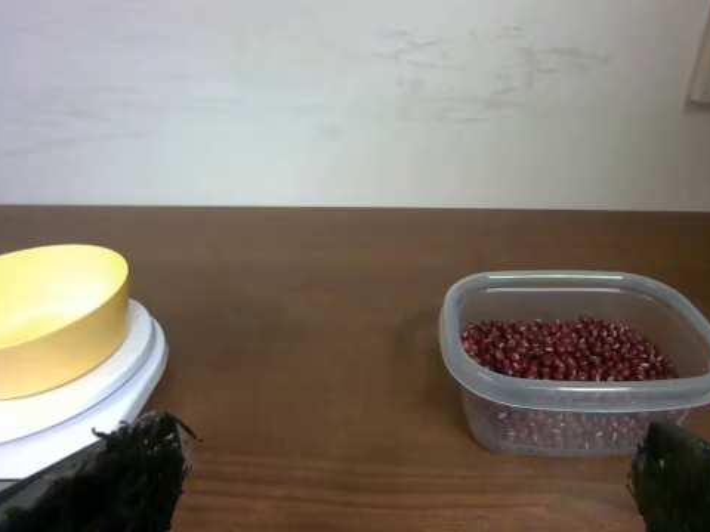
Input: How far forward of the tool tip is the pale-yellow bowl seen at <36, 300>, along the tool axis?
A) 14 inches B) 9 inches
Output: B
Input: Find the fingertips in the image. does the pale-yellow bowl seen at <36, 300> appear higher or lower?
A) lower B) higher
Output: B
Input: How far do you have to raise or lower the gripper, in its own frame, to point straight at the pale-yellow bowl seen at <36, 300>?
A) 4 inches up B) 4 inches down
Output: B
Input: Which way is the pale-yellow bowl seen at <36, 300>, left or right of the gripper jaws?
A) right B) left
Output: B
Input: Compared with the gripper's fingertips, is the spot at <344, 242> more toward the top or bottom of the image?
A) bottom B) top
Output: B
